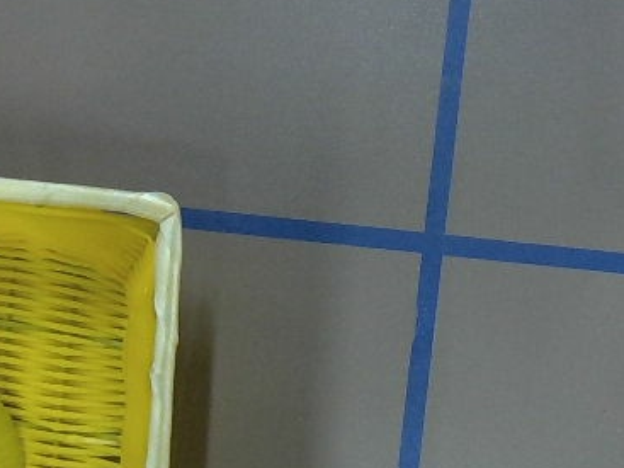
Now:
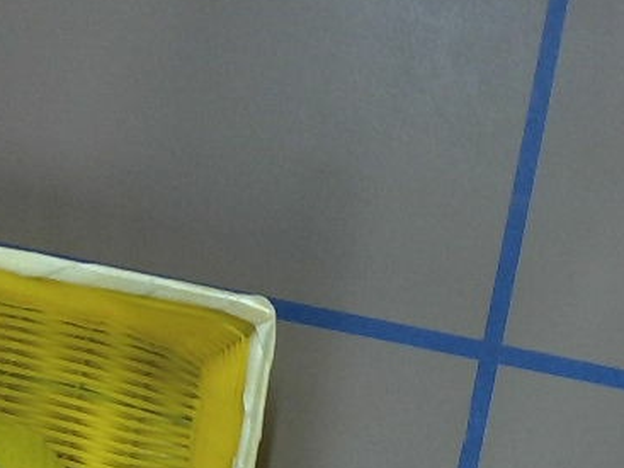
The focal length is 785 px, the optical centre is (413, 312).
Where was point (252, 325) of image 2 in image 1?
[156, 224]
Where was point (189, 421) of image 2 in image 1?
[120, 342]
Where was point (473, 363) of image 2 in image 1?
[417, 257]
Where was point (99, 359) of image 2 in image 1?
[24, 288]
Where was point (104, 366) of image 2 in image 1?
[30, 295]
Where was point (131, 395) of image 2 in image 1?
[60, 322]
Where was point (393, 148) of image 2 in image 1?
[309, 37]
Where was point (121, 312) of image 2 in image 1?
[29, 229]
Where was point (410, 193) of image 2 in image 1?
[332, 83]
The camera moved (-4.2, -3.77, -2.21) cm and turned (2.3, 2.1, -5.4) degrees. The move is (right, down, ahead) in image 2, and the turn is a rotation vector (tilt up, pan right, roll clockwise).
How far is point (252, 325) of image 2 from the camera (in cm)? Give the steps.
In image 1: (156, 224)
Lens distortion: small
Without the rotation = (156, 224) rotated by (-2.3, -2.1, 5.4) degrees = (133, 230)
Shift in x = 133 - 252 = -119 px
Pixels from centre = 133 - 413 = -280 px
Depth = (focal length * move right - pixels from centre * move ahead) / shift = (785 * (-4.2) - (-280) * (-2.21)) / (-119) = (-3297 - 618.8) / (-119) = -3915.8 / (-119) = 32.9 cm
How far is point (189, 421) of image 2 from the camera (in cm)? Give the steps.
In image 1: (120, 342)
Lens distortion: small
Without the rotation = (120, 342) rotated by (-2.3, -2.1, 5.4) degrees = (83, 345)
Shift in x = 83 - 189 = -106 px
Pixels from centre = 83 - 413 = -330 px
Depth = (focal length * move right - pixels from centre * move ahead) / shift = (785 * (-4.2) - (-330) * (-2.21)) / (-106) = (-3297 - 729.3) / (-106) = -4026.3 / (-106) = 38.0 cm
